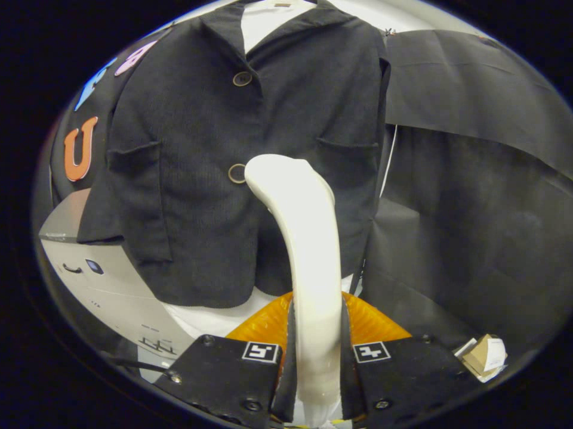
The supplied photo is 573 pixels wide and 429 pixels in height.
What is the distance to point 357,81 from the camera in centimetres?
18.2

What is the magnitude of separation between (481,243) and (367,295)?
2.642 feet

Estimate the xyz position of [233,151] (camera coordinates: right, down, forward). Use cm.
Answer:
(-6.0, -7.7, 19.0)

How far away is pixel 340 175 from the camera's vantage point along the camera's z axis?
229mm

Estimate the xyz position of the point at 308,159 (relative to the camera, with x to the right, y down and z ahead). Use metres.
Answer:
(0.024, -0.074, 0.214)

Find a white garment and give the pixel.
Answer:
(268,21)

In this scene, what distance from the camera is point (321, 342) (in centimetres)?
8.7

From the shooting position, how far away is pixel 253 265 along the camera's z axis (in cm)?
23.8

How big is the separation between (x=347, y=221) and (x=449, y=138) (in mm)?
609

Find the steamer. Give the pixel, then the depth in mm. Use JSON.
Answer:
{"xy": [310, 250], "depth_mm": 116}

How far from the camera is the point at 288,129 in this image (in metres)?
0.20

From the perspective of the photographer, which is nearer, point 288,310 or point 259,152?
point 288,310

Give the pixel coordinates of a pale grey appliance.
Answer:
[113,292]

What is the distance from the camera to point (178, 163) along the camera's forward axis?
179 millimetres

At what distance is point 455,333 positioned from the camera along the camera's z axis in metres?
0.41

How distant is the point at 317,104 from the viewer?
18.9 cm

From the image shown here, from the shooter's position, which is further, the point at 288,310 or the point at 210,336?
the point at 288,310

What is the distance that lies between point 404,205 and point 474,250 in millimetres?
395

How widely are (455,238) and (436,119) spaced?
19.92 inches

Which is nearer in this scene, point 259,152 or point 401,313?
point 259,152
